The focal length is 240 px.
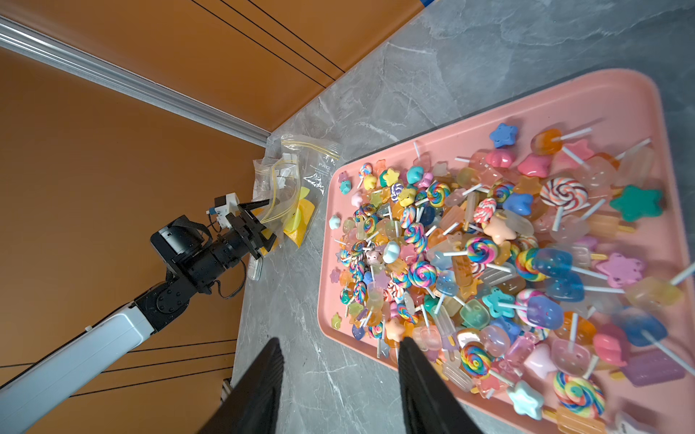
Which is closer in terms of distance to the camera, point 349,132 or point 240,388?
point 240,388

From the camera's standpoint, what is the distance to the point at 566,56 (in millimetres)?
226

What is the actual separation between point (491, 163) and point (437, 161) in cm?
7.0

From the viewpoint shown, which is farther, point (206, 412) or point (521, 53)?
point (206, 412)

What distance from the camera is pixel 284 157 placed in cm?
54.5

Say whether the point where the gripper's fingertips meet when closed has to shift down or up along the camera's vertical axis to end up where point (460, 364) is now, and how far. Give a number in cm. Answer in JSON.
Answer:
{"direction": "down", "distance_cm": 8.9}

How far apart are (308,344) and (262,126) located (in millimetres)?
640

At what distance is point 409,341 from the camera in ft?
0.288

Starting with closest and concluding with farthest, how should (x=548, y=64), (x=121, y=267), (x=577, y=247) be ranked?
(x=577, y=247) → (x=548, y=64) → (x=121, y=267)

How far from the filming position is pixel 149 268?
618mm

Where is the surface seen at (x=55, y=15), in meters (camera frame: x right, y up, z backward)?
(-0.553, 0.357, -0.472)

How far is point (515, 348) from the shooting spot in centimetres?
19.7

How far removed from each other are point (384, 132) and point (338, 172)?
0.354 ft

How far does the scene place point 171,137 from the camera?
680 millimetres

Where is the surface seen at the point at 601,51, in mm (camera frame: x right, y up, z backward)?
(224, 128, -208)

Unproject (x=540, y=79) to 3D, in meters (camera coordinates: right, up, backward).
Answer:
(0.198, 0.122, -0.239)

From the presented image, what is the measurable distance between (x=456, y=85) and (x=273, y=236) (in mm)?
428

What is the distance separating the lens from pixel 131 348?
1.175 feet

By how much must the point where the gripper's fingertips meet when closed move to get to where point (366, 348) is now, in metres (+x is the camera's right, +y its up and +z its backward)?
(0.035, -0.123, -0.237)

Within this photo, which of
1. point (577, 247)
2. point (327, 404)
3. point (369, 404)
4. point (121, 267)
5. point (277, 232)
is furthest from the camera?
point (121, 267)

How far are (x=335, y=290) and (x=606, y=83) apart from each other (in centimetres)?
37.8

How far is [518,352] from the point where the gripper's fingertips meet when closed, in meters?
0.181

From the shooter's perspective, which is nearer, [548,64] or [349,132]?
[548,64]

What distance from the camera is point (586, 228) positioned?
182 millimetres

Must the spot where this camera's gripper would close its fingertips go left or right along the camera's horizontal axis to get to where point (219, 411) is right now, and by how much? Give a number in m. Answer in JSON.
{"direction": "left", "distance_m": 0.032}

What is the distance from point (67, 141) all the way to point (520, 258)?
33.76 inches

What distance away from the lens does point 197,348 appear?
67.3 cm
